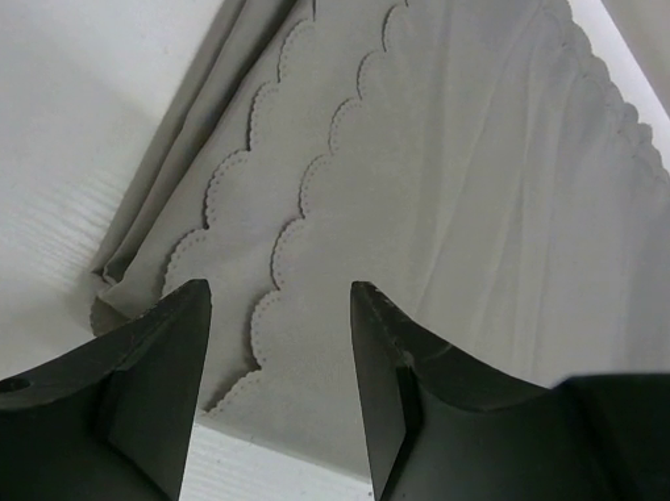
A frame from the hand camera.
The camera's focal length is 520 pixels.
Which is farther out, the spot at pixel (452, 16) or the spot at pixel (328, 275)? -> spot at pixel (452, 16)
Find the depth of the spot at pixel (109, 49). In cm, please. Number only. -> 19.2
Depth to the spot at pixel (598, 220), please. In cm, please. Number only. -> 41.2
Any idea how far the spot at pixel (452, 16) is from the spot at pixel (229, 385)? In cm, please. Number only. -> 25.8
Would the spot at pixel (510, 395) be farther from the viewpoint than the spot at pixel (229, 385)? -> No.
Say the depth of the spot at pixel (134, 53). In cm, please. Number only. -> 19.8
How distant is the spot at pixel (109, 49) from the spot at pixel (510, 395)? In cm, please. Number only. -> 19.1
